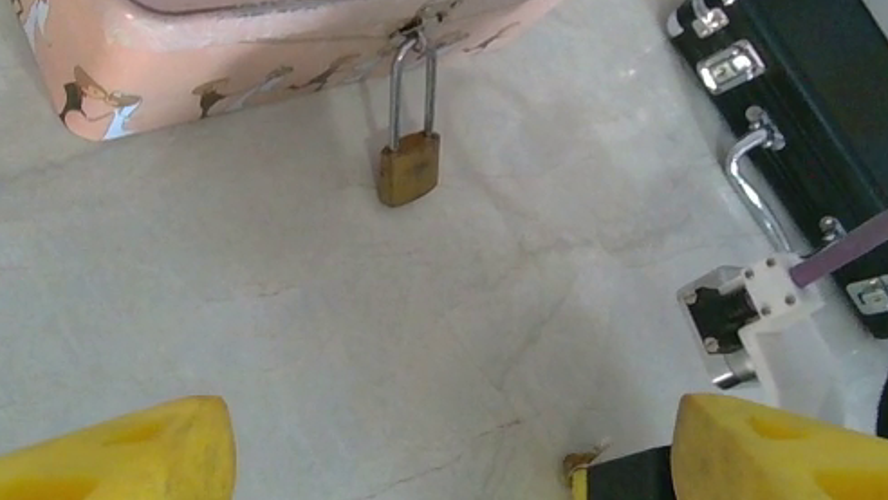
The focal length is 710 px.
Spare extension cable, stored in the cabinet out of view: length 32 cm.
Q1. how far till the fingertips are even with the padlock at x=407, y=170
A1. 20.4 cm

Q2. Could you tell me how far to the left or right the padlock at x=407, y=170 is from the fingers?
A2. Left: 1.7 cm

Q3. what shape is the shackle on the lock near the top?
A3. A long, narrow U

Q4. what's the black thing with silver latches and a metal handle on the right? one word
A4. Case

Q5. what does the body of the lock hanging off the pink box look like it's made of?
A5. It looks like it's made of brass.

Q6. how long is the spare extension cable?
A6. The spare extension cable is 32 cm long.

